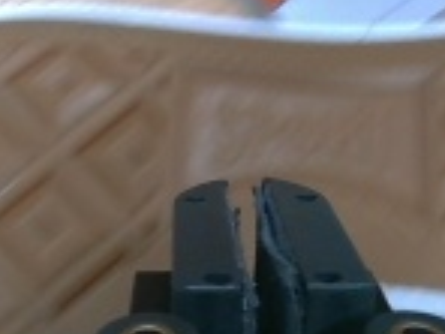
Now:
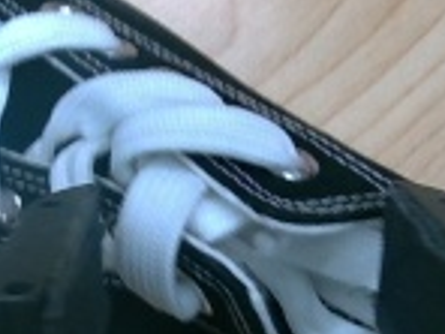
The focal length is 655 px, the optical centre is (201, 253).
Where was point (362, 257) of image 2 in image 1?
out of view
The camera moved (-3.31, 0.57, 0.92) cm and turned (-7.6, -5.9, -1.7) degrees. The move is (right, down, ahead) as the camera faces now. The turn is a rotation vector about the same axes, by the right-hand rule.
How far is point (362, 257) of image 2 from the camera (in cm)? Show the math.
Match in image 1: out of view, so can't triangulate
Estimated depth ≈ 13.9 cm
